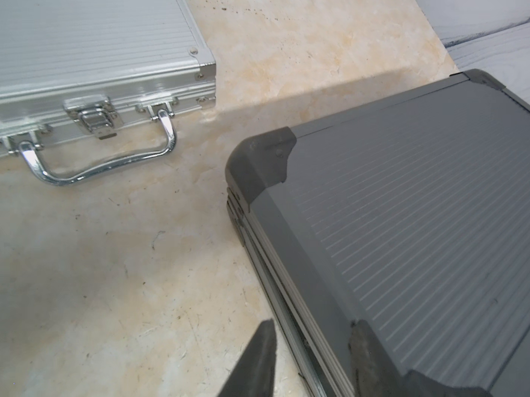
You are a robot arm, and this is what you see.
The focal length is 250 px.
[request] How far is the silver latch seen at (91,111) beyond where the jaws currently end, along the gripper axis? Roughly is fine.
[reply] about 13 cm
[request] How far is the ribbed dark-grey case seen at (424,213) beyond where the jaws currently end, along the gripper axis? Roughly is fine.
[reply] about 8 cm
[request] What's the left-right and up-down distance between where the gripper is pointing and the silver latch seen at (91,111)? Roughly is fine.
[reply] left: 16 cm; up: 4 cm
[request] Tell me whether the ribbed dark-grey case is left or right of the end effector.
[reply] right
